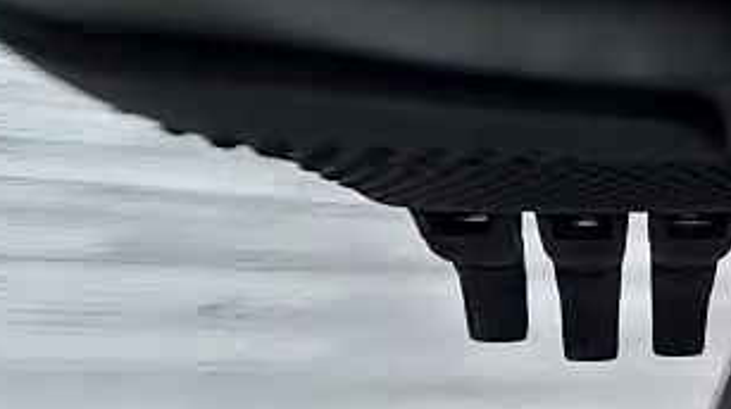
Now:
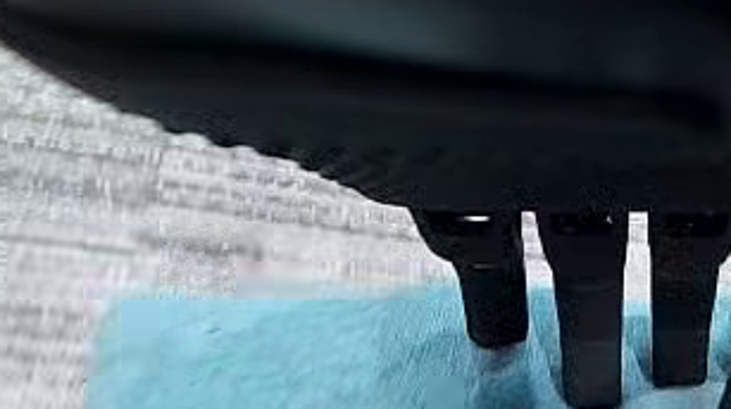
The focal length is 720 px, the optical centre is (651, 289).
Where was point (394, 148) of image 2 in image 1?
on the gripper
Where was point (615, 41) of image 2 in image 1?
on the gripper
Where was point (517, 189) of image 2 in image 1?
on the gripper
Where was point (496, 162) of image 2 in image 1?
on the gripper
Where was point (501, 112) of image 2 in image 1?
on the gripper
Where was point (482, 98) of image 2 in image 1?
on the gripper
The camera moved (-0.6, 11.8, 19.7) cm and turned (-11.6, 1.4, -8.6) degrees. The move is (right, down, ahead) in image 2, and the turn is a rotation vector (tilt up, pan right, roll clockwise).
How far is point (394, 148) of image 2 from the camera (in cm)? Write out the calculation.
In image 1: it moves with the camera, so can't triangulate
Depth by eye ≈ 7.9 cm
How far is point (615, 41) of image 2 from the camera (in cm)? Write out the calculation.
In image 1: it moves with the camera, so can't triangulate
Depth by eye ≈ 6.0 cm
